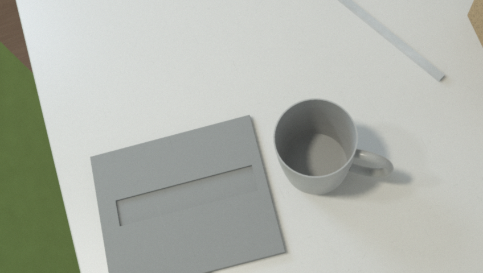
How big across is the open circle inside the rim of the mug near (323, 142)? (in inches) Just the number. 3.1
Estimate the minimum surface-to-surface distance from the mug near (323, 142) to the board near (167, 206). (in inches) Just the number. 0.8
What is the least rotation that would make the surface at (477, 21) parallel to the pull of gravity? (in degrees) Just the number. 0
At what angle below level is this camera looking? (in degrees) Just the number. 70
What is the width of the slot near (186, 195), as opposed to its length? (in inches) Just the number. 1.2
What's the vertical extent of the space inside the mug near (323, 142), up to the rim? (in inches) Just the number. 3.5
